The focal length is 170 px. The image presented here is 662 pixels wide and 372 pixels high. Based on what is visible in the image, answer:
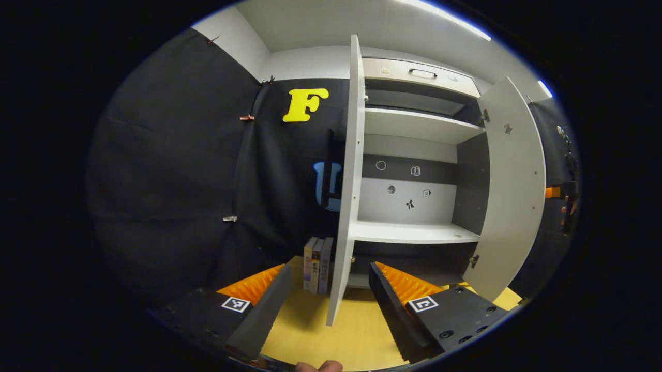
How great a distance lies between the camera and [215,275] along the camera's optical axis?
68.0 centimetres

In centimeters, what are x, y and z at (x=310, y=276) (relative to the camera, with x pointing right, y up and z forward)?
(-8.3, -41.0, 58.6)

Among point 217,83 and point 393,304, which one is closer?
point 393,304

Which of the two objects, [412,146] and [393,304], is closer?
[393,304]

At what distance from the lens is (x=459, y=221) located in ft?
1.86

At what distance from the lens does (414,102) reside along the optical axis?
57.5 centimetres

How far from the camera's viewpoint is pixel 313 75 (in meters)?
0.97

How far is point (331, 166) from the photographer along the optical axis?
0.94 meters

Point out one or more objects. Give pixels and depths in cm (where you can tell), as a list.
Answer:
- cabinet (414, 155): 68.3 cm
- shelves (414, 232): 51.7 cm
- light wooden tabletop (335, 330)

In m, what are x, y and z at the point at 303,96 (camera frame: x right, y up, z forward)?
(-0.186, 0.721, 0.963)

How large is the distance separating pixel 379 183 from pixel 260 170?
0.71m

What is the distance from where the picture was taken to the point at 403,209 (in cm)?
70.6

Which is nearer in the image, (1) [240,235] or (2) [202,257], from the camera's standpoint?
(2) [202,257]

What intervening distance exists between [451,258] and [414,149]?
602 millimetres

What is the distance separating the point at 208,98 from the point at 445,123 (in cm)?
106.6

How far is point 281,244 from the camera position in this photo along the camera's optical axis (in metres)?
0.98

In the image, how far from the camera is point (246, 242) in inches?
37.61

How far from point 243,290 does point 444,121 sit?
0.68 metres
